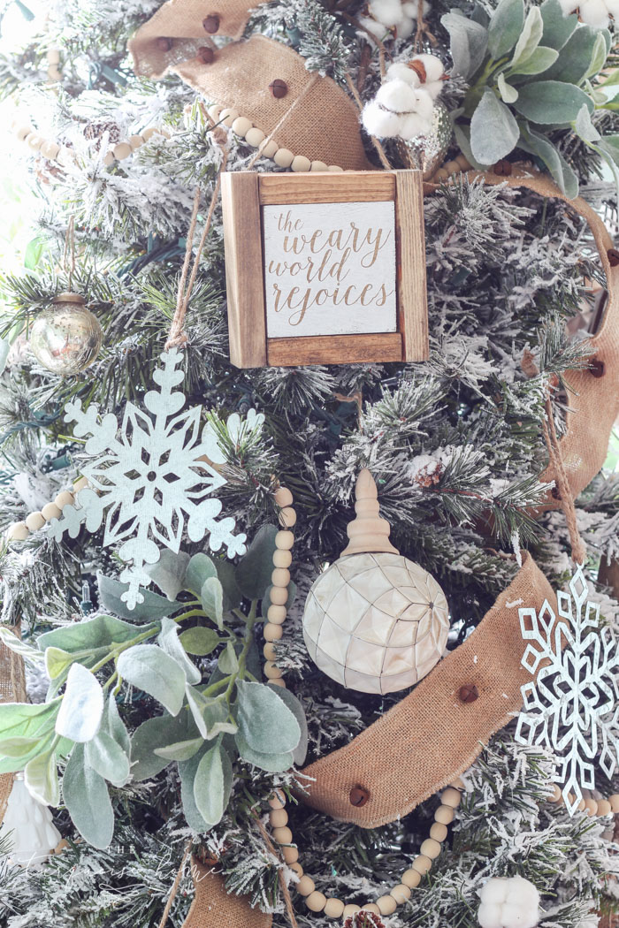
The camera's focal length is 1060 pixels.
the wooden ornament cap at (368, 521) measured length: 6 centimetres
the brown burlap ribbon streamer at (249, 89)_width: 6 centimetres
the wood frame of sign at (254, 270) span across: 13 centimetres
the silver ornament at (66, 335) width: 6 centimetres
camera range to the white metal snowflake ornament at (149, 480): 72 centimetres
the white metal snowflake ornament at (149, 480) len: 17 centimetres
